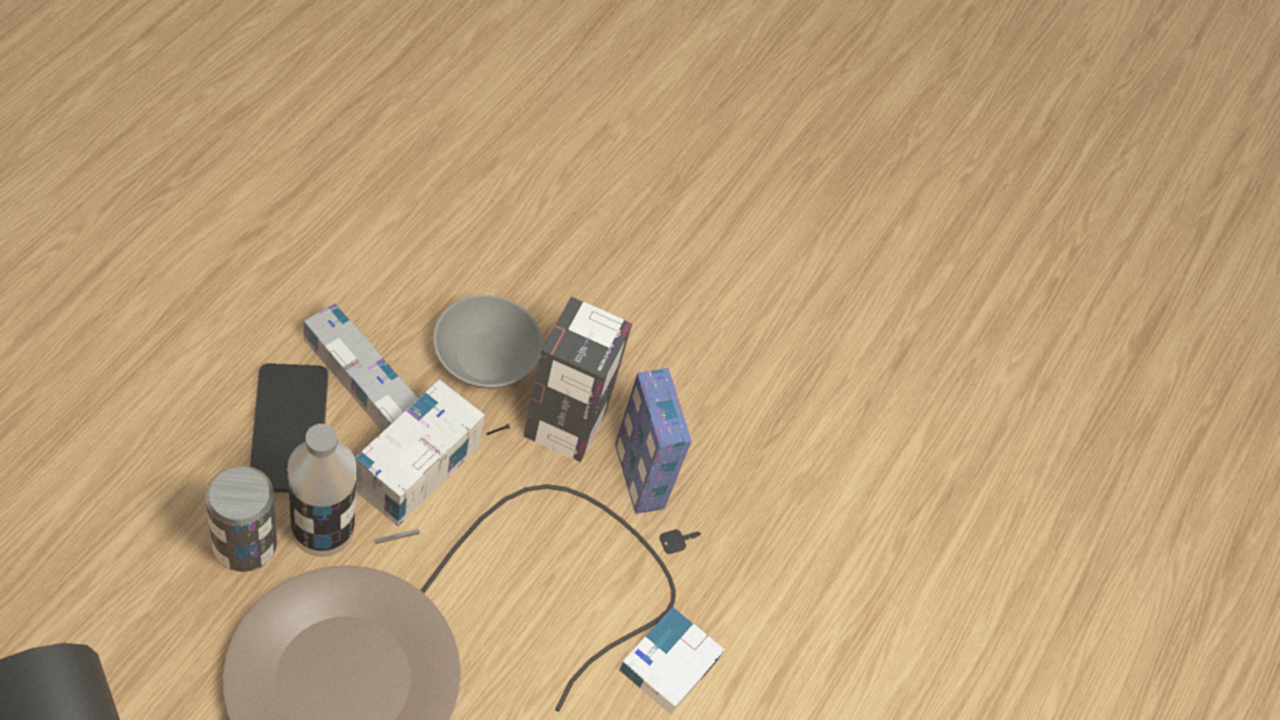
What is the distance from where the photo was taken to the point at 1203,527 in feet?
6.161

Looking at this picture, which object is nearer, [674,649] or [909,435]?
[674,649]

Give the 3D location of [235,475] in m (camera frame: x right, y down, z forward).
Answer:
(-0.404, 0.115, 1.577)

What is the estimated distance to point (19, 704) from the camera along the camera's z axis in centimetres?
97.0

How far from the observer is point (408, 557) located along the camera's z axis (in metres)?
1.693

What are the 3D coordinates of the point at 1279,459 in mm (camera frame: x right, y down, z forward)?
(789, 123, 1948)

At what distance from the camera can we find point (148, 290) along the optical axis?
1.812m

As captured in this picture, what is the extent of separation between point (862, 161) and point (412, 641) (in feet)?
2.927

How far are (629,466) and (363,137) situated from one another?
56.4 centimetres

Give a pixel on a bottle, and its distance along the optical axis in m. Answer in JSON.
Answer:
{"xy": [322, 493], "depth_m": 1.556}

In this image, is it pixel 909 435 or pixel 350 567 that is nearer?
pixel 350 567

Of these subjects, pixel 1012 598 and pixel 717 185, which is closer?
pixel 1012 598

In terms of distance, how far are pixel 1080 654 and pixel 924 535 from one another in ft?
0.703

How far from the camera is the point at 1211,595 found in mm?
1831

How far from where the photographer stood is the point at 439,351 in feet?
5.893

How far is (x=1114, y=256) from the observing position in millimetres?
2077

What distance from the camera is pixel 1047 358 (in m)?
1.971

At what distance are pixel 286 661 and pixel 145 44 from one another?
33.45 inches
